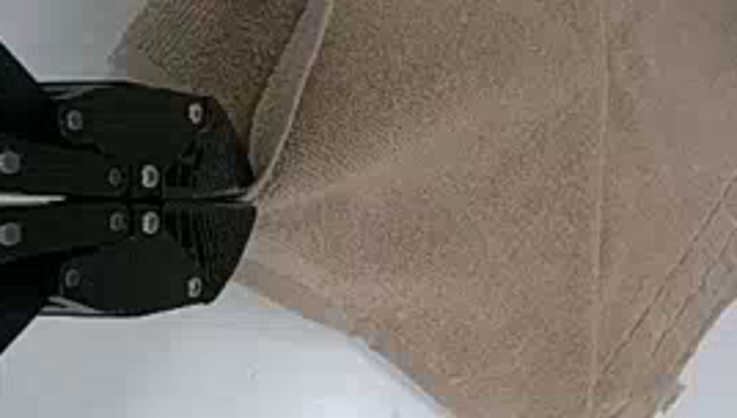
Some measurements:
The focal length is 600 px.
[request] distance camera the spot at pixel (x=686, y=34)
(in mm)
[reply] 351
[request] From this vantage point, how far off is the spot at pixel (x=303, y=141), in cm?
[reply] 27.0
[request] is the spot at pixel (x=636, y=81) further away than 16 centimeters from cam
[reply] yep
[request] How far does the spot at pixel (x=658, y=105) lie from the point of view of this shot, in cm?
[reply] 35.3
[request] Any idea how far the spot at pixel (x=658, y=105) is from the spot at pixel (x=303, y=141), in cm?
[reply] 22.8
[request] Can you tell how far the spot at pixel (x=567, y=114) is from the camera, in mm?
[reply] 323
